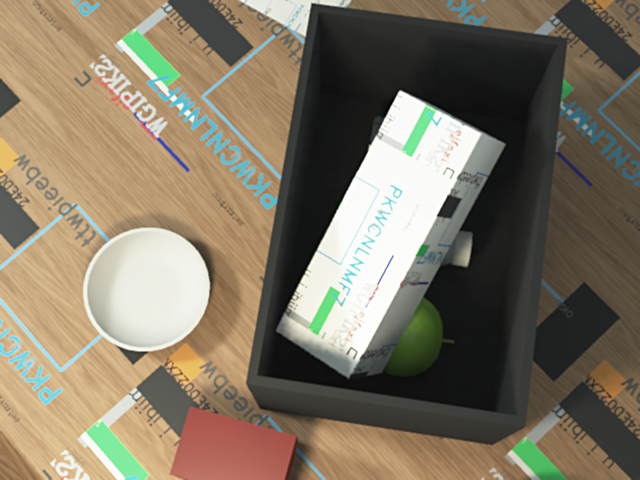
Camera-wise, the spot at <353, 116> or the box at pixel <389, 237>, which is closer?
the box at pixel <389, 237>
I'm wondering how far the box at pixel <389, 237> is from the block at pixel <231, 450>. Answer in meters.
0.218 meters
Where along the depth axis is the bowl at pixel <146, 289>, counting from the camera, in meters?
0.994 meters
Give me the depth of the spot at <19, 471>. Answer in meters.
1.762 meters
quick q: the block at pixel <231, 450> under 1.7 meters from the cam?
yes
